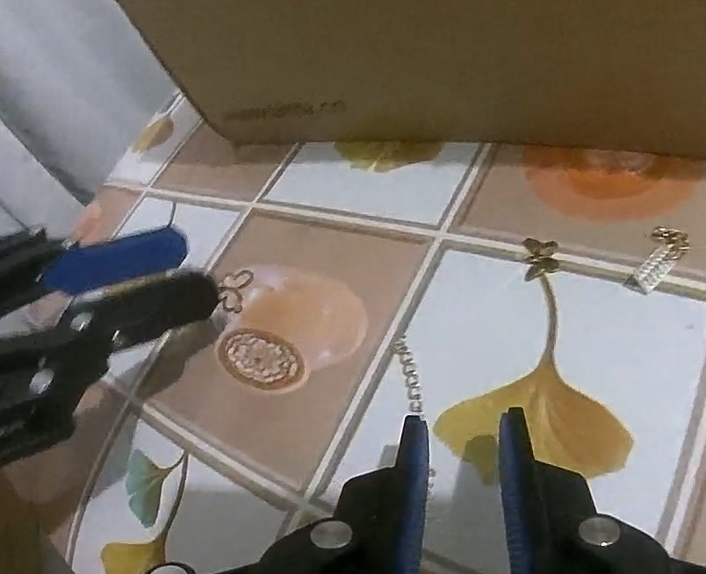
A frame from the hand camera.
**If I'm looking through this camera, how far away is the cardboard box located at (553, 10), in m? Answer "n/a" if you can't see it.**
0.132 m.

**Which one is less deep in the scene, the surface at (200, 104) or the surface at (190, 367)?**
The surface at (190, 367).

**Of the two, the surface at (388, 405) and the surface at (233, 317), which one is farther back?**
The surface at (233, 317).

